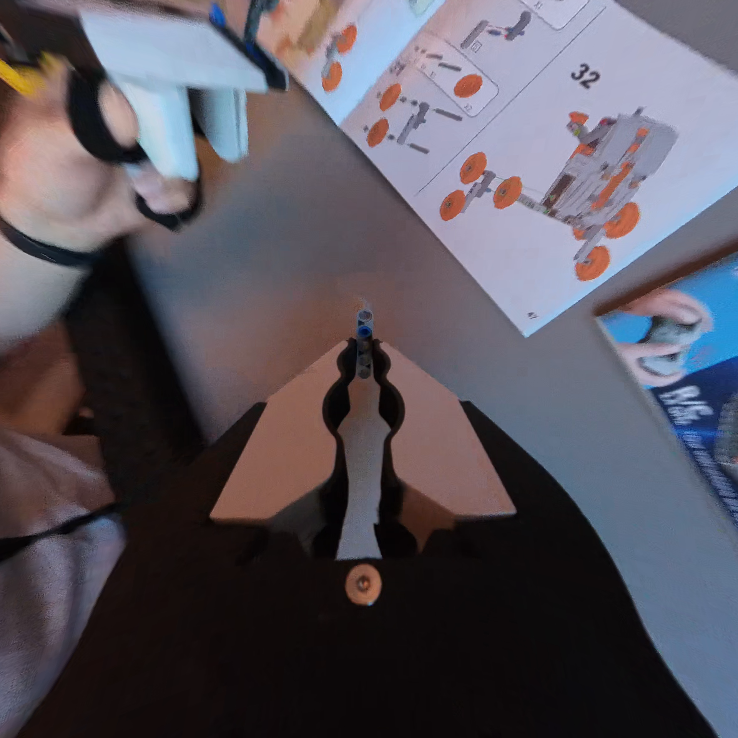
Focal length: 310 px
> So which is further, the grey table at (x=279, y=247) or the surface at (x=25, y=403)?
The surface at (x=25, y=403)
> So which is further, the surface at (x=569, y=251) or the surface at (x=346, y=552)?
The surface at (x=346, y=552)
> So which is further, the surface at (x=91, y=290) or the surface at (x=660, y=629)?
The surface at (x=91, y=290)
> Estimate how far from the lens the blue pin at (x=365, y=331) is.
14.3 cm
> How far does the surface at (x=660, y=629) sit from the grey table at (x=279, y=247)?
28.7 cm
